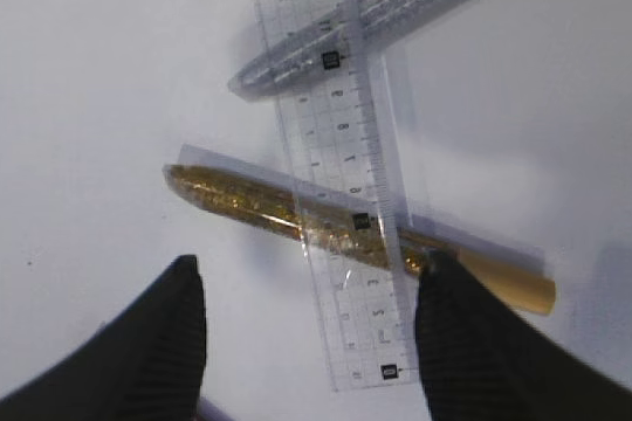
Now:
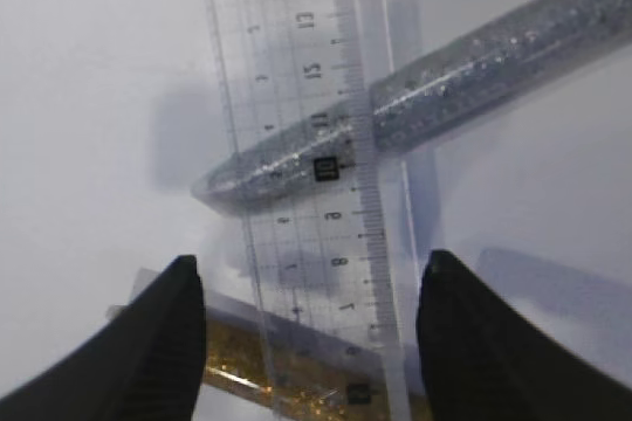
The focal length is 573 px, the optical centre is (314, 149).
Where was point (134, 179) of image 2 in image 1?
[193, 80]
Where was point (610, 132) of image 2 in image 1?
[516, 30]
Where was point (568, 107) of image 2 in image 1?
[488, 14]
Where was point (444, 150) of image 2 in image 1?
[408, 48]
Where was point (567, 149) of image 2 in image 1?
[489, 42]
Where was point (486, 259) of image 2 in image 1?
[439, 122]
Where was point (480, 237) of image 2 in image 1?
[434, 108]
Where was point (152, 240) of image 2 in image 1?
[206, 124]
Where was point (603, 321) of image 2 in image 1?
[517, 160]
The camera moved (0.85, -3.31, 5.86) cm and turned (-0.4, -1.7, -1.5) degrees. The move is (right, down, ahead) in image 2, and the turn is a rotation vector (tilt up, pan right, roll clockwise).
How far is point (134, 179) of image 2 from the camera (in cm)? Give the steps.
Match in image 1: (193, 80)
Lens distortion: small
Without the rotation = (193, 80) rotated by (0.4, 1.7, 1.5) degrees = (212, 73)
Shift in y = 73 - 179 = -106 px
Pixels from centre = 73 - 149 = -76 px
Depth = (focal length * move down - pixels from centre * move ahead) / shift = (573 * (-3.31) - (-76) * 5.86) / (-106) = (-1896.63 - (-445.36)) / (-106) = -1451.27 / (-106) = 13.7 cm
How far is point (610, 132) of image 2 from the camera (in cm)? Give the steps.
Match in image 1: (516, 30)
Lens distortion: small
Without the rotation = (516, 30) rotated by (0.4, 1.7, 1.5) degrees = (539, 30)
Shift in y = 30 - 132 = -102 px
Pixels from centre = 30 - 149 = -119 px
Depth = (focal length * move down - pixels from centre * move ahead) / shift = (573 * (-3.31) - (-119) * 5.86) / (-102) = (-1896.63 - (-697.34)) / (-102) = -1199.29 / (-102) = 11.8 cm
